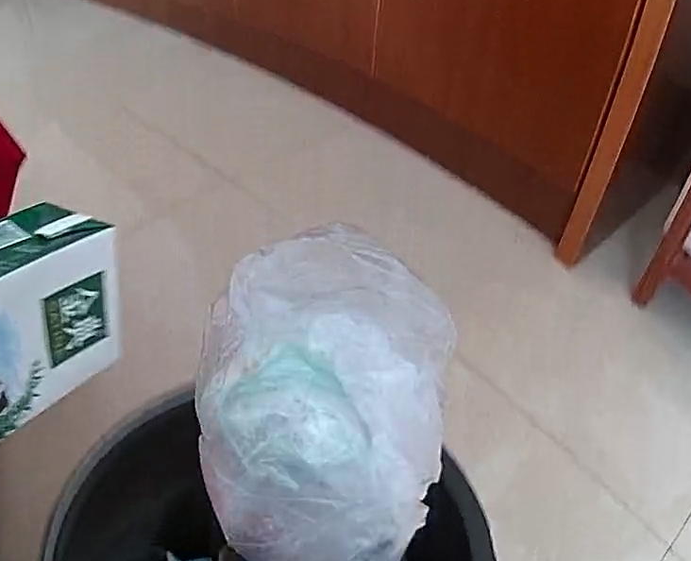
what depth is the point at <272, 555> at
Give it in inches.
4 inches.

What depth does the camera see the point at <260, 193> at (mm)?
857 millimetres.

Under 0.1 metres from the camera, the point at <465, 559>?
No.

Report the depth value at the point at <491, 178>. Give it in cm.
85 centimetres.

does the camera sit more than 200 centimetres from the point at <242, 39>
No.

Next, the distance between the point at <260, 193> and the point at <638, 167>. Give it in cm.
55 centimetres.

